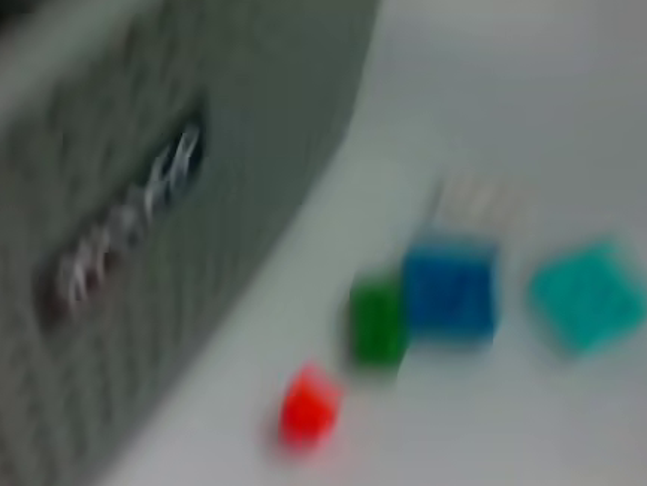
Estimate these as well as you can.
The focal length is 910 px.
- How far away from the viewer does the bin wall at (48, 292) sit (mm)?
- about 179 millimeters
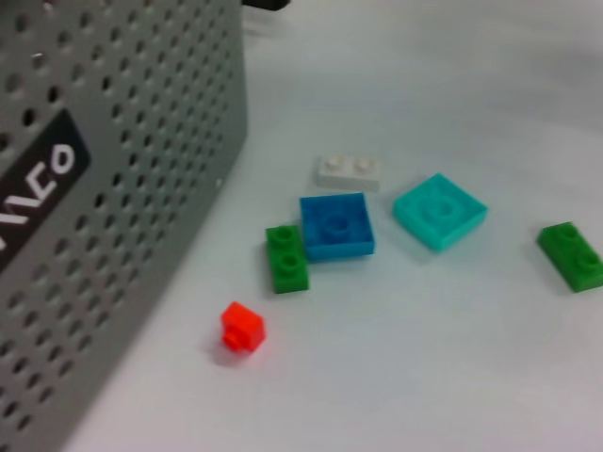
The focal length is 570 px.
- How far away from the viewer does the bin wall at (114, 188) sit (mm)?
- about 188 millimeters
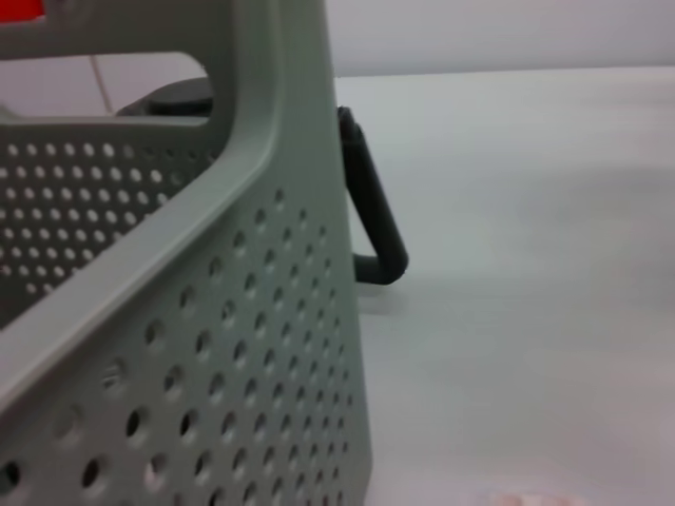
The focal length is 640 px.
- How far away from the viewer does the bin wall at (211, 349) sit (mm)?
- about 121 millimeters
